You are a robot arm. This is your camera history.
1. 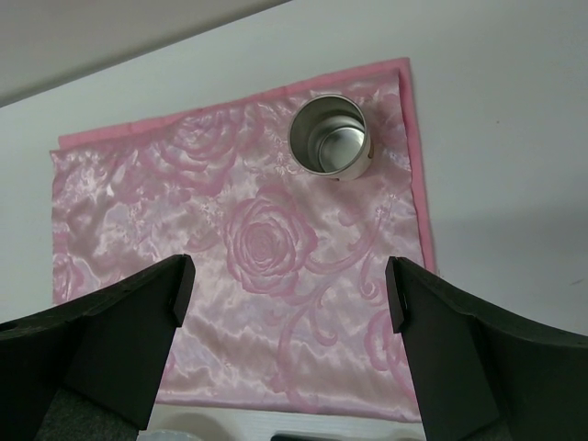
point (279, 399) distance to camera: 16.3 in.
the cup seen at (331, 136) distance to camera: 16.3 in.
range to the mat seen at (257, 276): 17.3 in.
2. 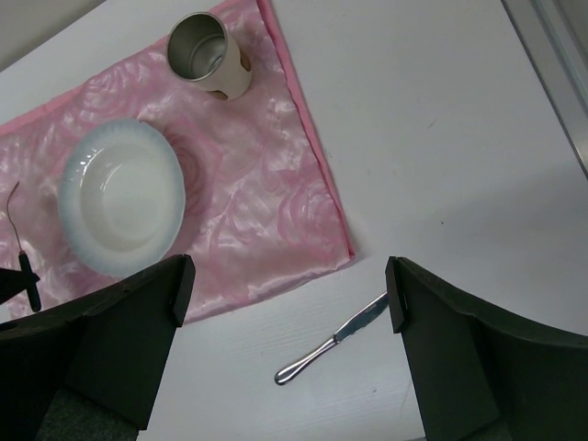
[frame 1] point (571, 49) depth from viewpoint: 13.8 in.
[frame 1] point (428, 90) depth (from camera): 15.5 in.
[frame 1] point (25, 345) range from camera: 2.5 in.
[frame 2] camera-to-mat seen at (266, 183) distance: 17.7 in.
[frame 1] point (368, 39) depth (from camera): 16.4 in.
